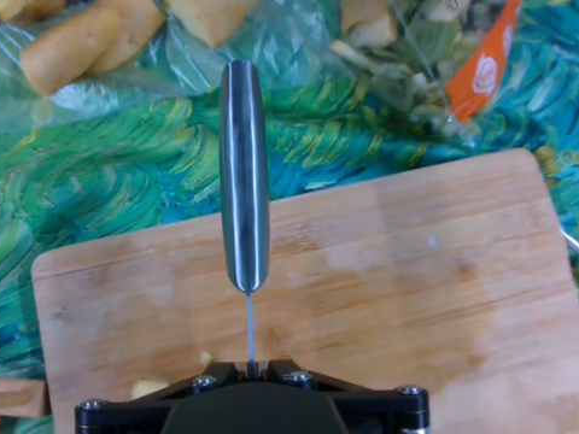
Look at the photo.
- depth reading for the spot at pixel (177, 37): 37.8cm
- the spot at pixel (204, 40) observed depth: 37.8cm
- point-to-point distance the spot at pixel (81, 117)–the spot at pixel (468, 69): 25.0cm
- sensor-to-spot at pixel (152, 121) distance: 36.5cm
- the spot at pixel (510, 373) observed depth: 33.8cm
